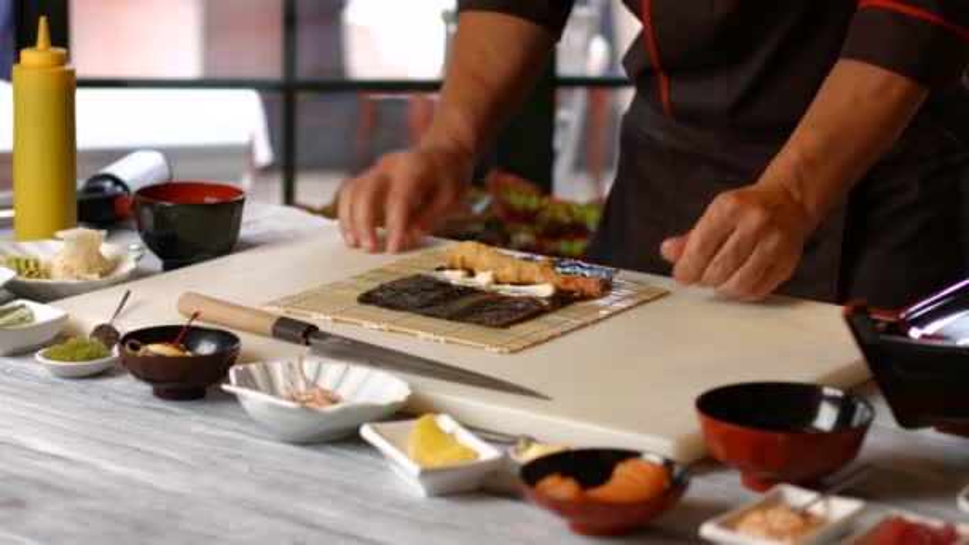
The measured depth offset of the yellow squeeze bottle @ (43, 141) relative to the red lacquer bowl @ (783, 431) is 0.62 meters.
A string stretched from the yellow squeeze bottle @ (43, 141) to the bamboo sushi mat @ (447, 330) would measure 0.51 meters.
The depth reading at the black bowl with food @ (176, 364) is 1.73 meters.
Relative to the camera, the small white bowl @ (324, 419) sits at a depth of 1.65 meters.
